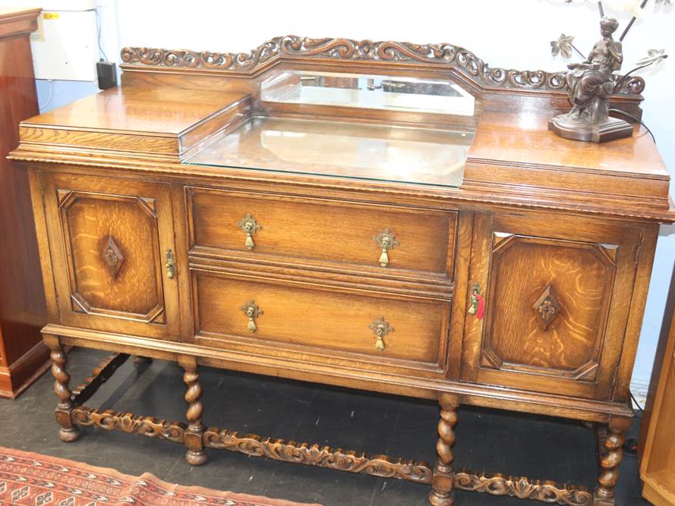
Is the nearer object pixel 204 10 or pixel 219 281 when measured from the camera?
pixel 219 281

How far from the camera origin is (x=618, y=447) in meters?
2.04

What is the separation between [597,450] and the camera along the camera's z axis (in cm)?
238

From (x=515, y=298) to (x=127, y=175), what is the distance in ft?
3.60

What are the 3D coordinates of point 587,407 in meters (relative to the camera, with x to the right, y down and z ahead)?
(0.66, 0.41, 1.98)

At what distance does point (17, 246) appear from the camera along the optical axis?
2685 mm

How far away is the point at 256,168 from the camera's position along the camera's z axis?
196 centimetres

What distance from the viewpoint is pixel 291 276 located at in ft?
6.78

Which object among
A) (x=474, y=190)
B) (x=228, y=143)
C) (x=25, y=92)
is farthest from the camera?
(x=25, y=92)

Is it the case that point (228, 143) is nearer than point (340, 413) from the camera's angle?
Yes

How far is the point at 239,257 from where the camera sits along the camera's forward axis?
6.86 feet

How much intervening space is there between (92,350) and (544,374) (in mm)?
1859

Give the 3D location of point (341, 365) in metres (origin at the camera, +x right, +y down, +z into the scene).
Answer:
(0.01, 0.32, 2.13)

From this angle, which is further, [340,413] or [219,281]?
[340,413]

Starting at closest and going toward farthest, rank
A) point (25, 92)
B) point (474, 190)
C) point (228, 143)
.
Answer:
point (474, 190)
point (228, 143)
point (25, 92)

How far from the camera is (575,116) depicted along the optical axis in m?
2.02

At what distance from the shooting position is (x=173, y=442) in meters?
2.48

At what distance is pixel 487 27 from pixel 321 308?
104 centimetres

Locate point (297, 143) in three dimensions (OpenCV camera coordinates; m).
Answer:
(-0.12, -0.32, 2.18)

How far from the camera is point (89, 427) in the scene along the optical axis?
8.46 feet

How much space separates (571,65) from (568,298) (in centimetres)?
63

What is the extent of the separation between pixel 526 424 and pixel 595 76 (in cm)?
126

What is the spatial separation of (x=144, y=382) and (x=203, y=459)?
1.84 feet
